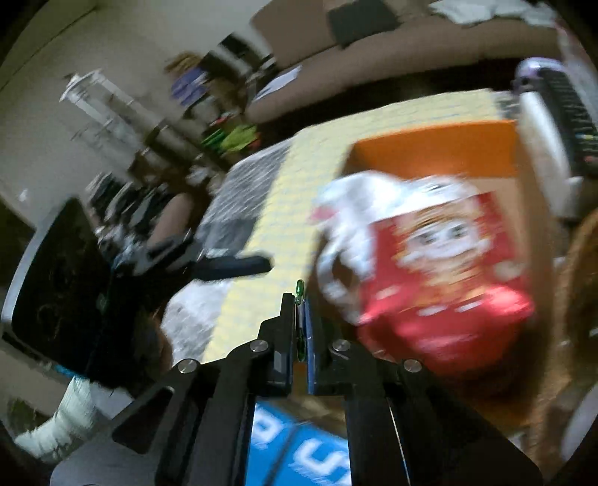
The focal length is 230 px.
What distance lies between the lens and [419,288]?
0.182m

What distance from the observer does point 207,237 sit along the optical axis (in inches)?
26.38

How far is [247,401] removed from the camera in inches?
1.92

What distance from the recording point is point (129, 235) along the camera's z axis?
1102 mm

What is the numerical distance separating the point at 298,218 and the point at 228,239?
0.770 ft

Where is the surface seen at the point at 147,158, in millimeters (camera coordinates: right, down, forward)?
(-921, -510, 1137)

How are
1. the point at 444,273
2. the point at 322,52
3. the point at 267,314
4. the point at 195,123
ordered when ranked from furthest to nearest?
1. the point at 195,123
2. the point at 322,52
3. the point at 267,314
4. the point at 444,273

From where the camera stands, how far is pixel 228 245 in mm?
567

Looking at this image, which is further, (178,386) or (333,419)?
(333,419)

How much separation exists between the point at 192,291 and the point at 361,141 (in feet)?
1.809

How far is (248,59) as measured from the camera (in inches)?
54.89

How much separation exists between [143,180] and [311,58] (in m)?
1.481

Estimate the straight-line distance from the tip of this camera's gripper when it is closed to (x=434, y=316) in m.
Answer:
0.117

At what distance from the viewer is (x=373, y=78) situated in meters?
0.739

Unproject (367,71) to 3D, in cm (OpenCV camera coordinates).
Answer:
(28.7, -69.4, 72.3)

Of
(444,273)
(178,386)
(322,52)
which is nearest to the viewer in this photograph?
(178,386)

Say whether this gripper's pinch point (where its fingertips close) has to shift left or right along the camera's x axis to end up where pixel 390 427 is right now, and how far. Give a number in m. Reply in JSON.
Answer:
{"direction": "right", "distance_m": 0.021}

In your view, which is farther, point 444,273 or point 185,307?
point 185,307

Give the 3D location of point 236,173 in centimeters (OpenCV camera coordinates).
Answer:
(-21.2, -23.9, 76.7)

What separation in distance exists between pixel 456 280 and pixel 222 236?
0.567 meters

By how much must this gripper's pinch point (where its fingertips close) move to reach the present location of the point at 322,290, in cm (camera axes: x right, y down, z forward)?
(2.7, 1.8, 11.9)

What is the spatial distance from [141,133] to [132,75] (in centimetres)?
76.7

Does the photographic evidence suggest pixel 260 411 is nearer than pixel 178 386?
No

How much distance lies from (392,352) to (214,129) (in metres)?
2.112

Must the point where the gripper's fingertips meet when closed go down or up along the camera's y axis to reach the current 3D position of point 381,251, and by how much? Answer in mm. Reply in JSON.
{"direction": "up", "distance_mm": 26}

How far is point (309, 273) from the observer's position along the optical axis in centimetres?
25.1

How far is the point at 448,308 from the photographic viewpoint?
15.4 centimetres
